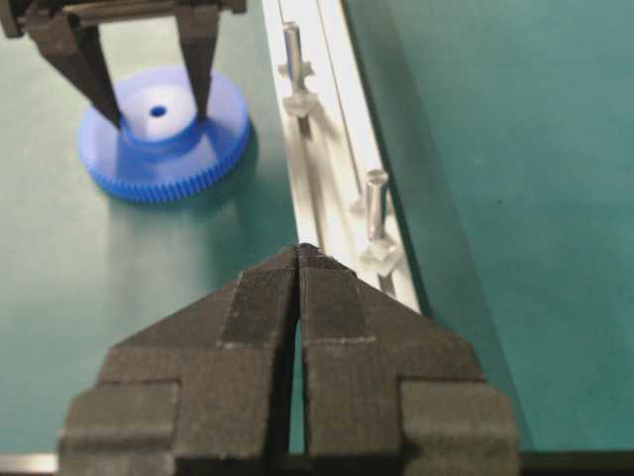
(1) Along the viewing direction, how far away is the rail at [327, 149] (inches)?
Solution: About 16.5 in from the camera.
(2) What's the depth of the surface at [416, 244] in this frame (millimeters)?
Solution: That's 399 mm.
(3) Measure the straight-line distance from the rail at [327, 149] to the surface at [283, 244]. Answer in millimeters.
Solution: 69 mm
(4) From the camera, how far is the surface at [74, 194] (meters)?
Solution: Around 0.446 m.
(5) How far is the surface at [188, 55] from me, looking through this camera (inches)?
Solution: Close to 14.5 in.
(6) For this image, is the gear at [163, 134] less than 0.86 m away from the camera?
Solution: yep
